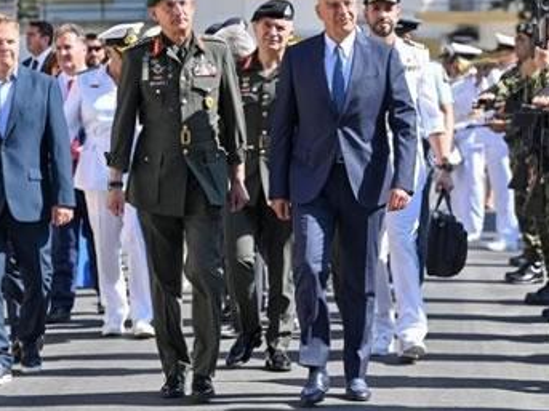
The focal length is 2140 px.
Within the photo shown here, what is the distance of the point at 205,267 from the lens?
10806 mm

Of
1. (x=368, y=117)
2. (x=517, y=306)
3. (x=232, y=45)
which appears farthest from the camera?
(x=517, y=306)

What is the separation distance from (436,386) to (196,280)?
1.48 metres

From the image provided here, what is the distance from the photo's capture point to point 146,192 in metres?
10.9

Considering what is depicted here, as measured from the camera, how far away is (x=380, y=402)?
1071 centimetres

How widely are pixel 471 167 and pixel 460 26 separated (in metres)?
46.8

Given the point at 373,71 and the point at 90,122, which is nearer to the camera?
the point at 373,71

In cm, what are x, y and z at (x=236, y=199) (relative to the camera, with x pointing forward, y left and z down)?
(1137, 20, -3)

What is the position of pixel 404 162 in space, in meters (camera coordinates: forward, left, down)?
(10.87, -0.66, -0.22)

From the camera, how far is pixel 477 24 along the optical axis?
2687 inches

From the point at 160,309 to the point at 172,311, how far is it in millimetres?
58

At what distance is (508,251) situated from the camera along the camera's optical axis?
22214 millimetres

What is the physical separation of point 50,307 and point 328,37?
5.00 meters

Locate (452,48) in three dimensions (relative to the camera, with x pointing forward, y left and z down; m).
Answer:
(24.98, -2.08, -1.84)

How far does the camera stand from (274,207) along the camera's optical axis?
35.9ft

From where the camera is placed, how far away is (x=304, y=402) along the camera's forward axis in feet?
34.6

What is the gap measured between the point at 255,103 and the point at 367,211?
2.24 metres

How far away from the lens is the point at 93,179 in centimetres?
1455

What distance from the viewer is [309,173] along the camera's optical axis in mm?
10711

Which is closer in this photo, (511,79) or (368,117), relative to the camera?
(368,117)

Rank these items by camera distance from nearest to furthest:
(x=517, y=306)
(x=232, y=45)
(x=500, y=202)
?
1. (x=232, y=45)
2. (x=517, y=306)
3. (x=500, y=202)

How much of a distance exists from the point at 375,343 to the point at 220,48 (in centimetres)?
247

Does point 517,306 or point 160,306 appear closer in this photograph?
point 160,306
